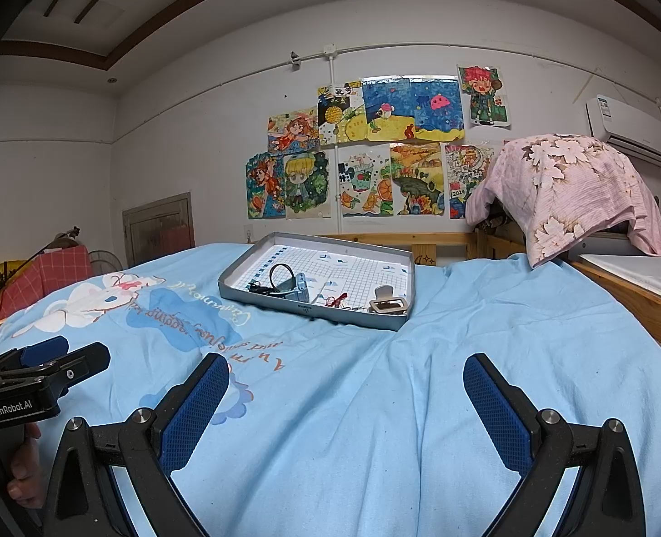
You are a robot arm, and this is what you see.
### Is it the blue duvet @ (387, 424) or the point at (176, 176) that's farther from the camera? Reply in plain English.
Looks like the point at (176, 176).

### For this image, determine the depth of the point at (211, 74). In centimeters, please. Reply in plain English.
148.0 centimetres.

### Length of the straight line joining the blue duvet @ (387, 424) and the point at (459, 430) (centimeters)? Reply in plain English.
Somewhere around 6.2 centimetres.

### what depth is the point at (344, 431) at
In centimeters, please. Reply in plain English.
It's 19.5 centimetres away.

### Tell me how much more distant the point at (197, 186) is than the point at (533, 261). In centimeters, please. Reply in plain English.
Close to 121.0 centimetres.

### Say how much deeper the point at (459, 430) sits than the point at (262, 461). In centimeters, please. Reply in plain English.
About 2.5 centimetres further away.

